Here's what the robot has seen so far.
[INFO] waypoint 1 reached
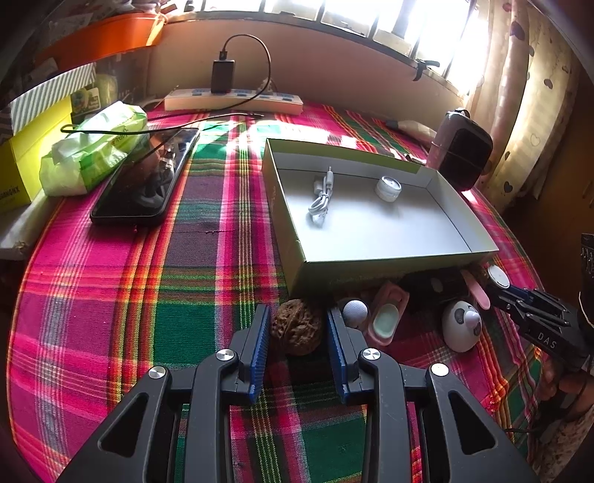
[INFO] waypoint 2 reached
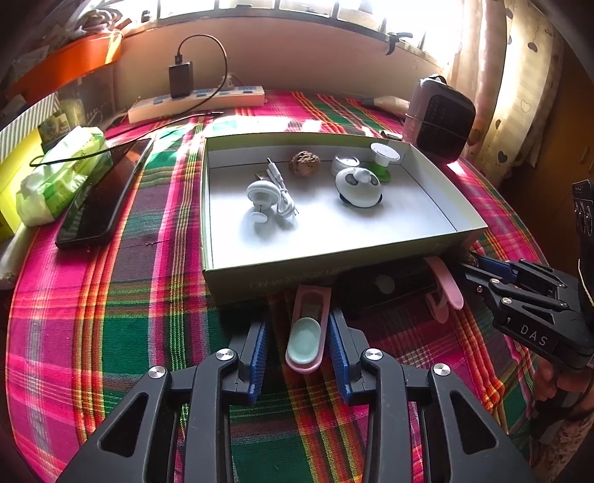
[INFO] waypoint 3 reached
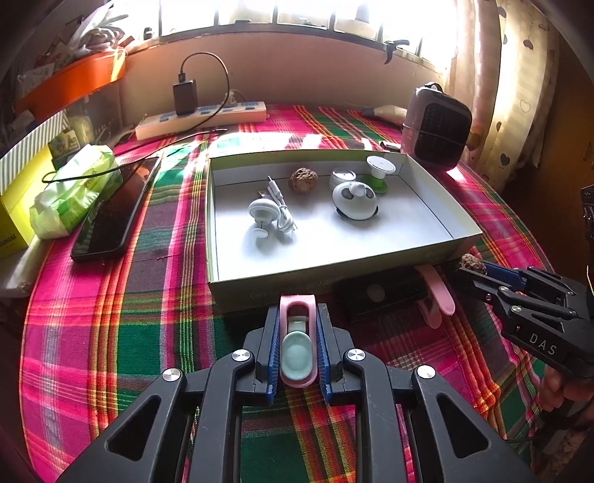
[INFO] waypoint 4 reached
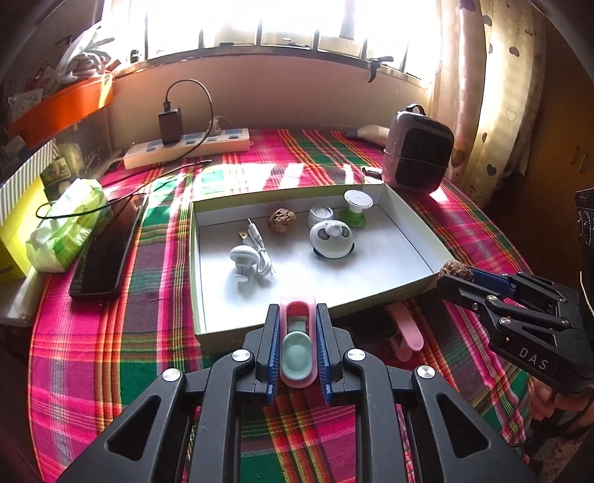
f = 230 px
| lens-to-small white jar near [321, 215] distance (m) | 0.239 |
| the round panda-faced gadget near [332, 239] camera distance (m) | 0.219 |
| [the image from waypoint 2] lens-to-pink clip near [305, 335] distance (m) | 0.101 |
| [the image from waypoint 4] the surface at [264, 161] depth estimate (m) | 0.361 |
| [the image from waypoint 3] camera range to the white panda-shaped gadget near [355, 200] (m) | 0.201 |
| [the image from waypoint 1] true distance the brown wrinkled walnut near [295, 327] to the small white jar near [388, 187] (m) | 0.185 |
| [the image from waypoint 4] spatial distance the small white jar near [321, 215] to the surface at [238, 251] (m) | 0.099 |
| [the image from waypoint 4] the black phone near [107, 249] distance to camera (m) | 0.189 |
